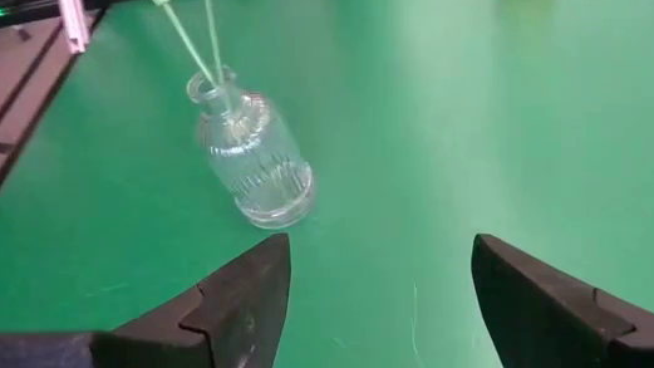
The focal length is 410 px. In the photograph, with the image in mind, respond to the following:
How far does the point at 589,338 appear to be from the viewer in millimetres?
60

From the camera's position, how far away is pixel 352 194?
327mm

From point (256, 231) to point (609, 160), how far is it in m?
0.274

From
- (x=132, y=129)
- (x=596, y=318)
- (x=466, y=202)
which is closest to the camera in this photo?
(x=596, y=318)

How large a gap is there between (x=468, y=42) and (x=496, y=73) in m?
0.054

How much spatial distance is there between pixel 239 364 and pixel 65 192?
41.7 cm

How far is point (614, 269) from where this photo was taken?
9.68 inches

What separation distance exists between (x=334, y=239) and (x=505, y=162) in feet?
0.476

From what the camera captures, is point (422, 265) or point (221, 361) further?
point (422, 265)

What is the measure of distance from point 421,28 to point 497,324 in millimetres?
397

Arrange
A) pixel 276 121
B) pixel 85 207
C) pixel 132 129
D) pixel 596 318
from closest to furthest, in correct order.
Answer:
pixel 596 318 → pixel 276 121 → pixel 85 207 → pixel 132 129

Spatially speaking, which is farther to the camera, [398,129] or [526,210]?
[398,129]

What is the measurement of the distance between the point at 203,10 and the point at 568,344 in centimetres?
59.4

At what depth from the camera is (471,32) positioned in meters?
0.406

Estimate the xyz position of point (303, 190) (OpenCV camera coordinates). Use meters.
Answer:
(-0.017, 0.005, 0.308)

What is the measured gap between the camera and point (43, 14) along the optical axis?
0.653 m

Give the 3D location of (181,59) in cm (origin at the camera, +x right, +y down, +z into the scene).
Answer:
(-17.5, -15.0, 49.8)

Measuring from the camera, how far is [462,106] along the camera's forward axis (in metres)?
0.352

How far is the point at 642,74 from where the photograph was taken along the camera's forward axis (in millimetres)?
326

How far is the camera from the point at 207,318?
63mm

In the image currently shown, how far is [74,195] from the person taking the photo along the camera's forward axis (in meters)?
0.404

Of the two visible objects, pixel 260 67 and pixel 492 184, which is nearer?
pixel 492 184

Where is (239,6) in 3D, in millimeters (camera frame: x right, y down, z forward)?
(-115, -234, 540)
